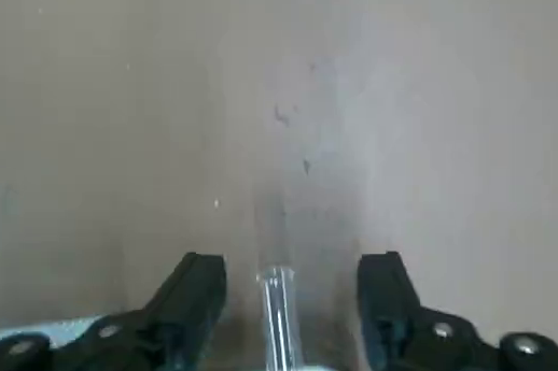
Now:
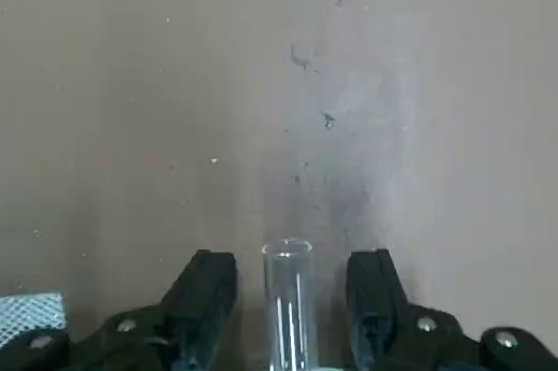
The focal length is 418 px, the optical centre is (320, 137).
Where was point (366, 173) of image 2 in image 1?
[339, 205]
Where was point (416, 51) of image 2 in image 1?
[375, 103]
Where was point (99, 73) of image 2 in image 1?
[120, 133]
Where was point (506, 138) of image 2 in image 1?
[450, 171]
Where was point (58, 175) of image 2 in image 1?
[91, 218]
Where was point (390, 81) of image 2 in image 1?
[355, 129]
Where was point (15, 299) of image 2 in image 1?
[69, 320]
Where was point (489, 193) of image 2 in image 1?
[438, 216]
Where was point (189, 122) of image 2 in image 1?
[194, 170]
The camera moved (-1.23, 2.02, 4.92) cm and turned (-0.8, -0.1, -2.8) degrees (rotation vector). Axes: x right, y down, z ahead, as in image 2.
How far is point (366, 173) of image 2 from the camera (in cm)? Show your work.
Same point in image 1: (339, 205)
Lens distortion: small
Without the rotation = (339, 205) rotated by (0.8, 0.1, 2.8) degrees = (336, 200)
Disparity in x = 336 - 366 = -30 px
Pixels from centre = 336 - 320 = 16 px
Depth = (focal length * move right - pixels from centre * move ahead) / disparity = (418 * (-1.23) - 16 * 4.92) / (-30) = (-514.14 - 78.72) / (-30) = -592.86 / (-30) = 19.8 cm
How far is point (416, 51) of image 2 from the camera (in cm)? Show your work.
Same point in image 1: (375, 103)
Lens distortion: small
Without the rotation = (375, 103) rotated by (0.8, 0.1, 2.8) degrees = (378, 100)
Disparity in y = 100 - 51 = 49 px
Pixels from centre = 100 - 137 = -37 px
Depth = (focal length * move down - pixels from centre * move ahead) / disparity = (418 * 2.02 - (-37) * 4.92) / 49 = (844.36 - (-182.04)) / 49 = 1026.4 / 49 = 20.9 cm
